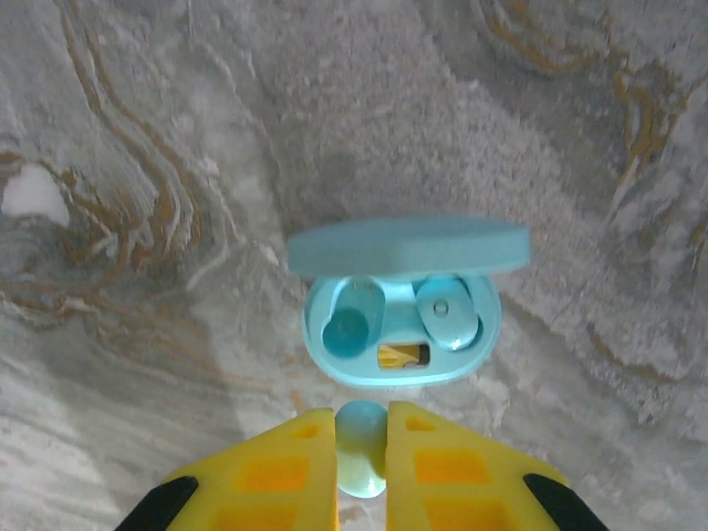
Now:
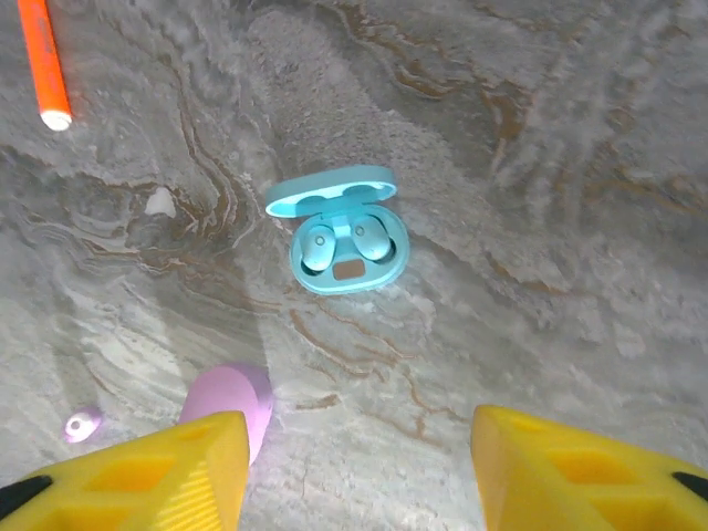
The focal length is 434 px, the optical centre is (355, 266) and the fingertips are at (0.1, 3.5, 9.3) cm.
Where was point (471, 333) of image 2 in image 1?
[552, 428]
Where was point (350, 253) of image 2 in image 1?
[408, 330]
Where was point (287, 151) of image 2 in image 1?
[286, 128]
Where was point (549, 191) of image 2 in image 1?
[683, 244]
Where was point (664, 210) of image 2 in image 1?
out of view
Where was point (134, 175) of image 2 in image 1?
out of view
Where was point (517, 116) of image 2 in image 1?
[661, 124]
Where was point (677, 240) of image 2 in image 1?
out of view
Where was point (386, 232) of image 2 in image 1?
[472, 305]
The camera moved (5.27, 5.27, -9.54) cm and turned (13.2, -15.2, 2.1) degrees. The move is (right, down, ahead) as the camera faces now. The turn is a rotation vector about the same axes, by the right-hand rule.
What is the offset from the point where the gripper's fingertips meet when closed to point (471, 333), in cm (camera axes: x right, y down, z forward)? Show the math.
Same point in image 1: (552, 428)
Lens distortion: small
Without the rotation = (552, 428) rotated by (-13.2, 15.2, -2.1) degrees = (770, 592)
Parallax in x = 770 - 471 = 299 px
Pixels from centre = 770 - 355 = 415 px
Depth = (focal length × move right - pixels from centre × move ahead) / parallax = (434 × 5.27 - 415 × (-9.54)) / 299 = (2287.18 - (-3959.1)) / 299 = 6246.28 / 299 = 20.9 cm
Right of the camera = (x - centre x) × depth / focal length = (471 - 355) × 20.9 / 434 = 5.6 cm
Down from the camera = (y - centre y) × depth / focal length = (333 - 266) × 20.9 / 434 = 3.2 cm
Offset = (right, down, depth) - fingertips = (5.6, 3.2, 20.9) - (0.1, 3.5, 9.3) = (5.5, -0.3, 11.6) cm
Between the fingers? no
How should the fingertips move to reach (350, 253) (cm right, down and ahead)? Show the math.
Same point in image 1: (408, 330)
Lens distortion: small
Without the rotation = (408, 330) rotated by (-13.2, 15.2, -2.1) degrees = (545, 443)
Parallax in x = 545 - 350 = 195 px
Pixels from centre = 545 - 355 = 190 px
Depth = (focal length × move right - pixels from centre × move ahead) / parallax = (434 × 5.27 - 190 × (-9.54)) / 195 = (2287.18 - (-1812.6)) / 195 = 4099.78 / 195 = 21.0 cm
Right of the camera = (x - centre x) × depth / focal length = (350 - 355) × 21.0 / 434 = -0.2 cm
Down from the camera = (y - centre y) × depth / focal length = (253 - 266) × 21.0 / 434 = -0.6 cm
Offset = (right, down, depth) - fingertips = (-0.2, -0.6, 21.0) - (0.1, 3.5, 9.3) = (-0.3, -4.1, 11.7) cm
Between the fingers? no
